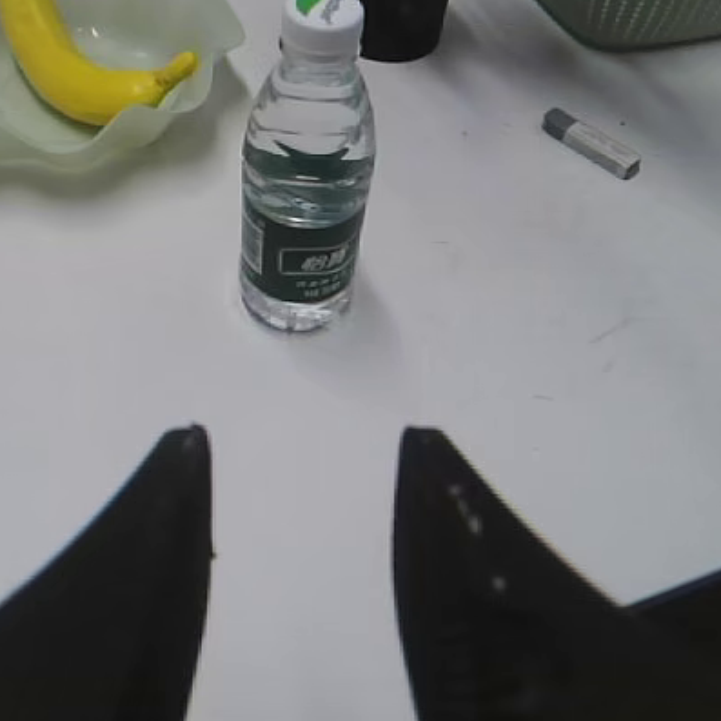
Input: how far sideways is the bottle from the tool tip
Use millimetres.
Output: I'd say 7 millimetres right.
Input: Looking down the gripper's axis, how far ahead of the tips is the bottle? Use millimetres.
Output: About 262 millimetres along the axis.
